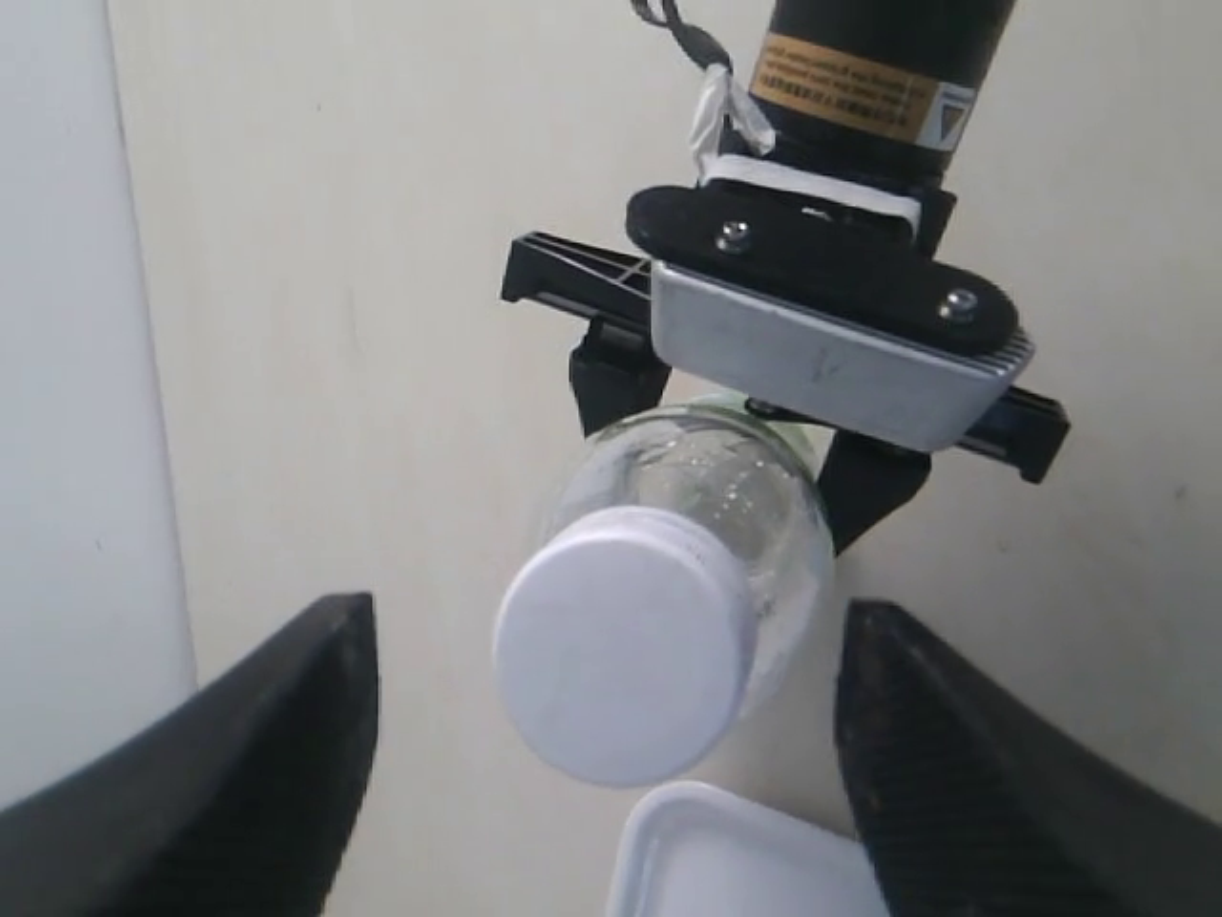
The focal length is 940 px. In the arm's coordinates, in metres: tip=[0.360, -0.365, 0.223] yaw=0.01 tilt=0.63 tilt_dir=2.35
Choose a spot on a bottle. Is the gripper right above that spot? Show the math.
Bottle: at (736, 488)
Spot straight below the gripper: (676, 646)
Offset right in the picture ≈ -0.007 m, ignoring height (the point only appears right of the landing spot because of the viewpoint)
Offset up in the picture ≈ 0.023 m
Picture right, in the arm's axes = (cos(yaw), sin(yaw)) = (cos(0.01), sin(0.01)) = (1.000, 0.010)
Picture up, in the arm's axes = (-sin(yaw), cos(yaw)) = (-0.010, 1.000)
Move = offset right × picture right + offset up × picture up = -0.007 × (1.000, 0.010) + 0.023 × (-0.010, 1.000) = (-0.007, 0.023) m
Target = tip + move = (0.360, -0.365) + (-0.007, 0.023) = (0.353, -0.342) m
Distance to move = √((-0.007)² + 0.023²) = 0.024 m
Lined up (within 0.02 m)? 0.024 ≥ 0.02, so no
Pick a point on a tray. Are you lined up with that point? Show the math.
Tray: at (745, 862)
Spot straight below the gripper: (676, 646)
Offset right in the picture ≈ -0.066 m, ignoring height (the point only appears right of the landing spot because of the viewpoint)
Offset up in the picture ≈ -0.116 m
Picture right, in the arm's axes = (cos(yaw), sin(yaw)) = (cos(0.01), sin(0.01)) = (1.000, 0.010)
Picture up, in the arm's axes = (-sin(yaw), cos(yaw)) = (-0.010, 1.000)
Move = offset right × picture right + offset up × picture up = -0.066 × (1.000, 0.010) + (-0.116) × (-0.010, 1.000) = (-0.065, -0.117) m
Target = tip + move = (0.360, -0.365) + (-0.065, -0.117) = (0.295, -0.482) m
Distance to move = √((-0.065)² + (-0.117)²) = 0.134 m
Lined up (within 0.02 m)? 0.134 ≥ 0.02, so no
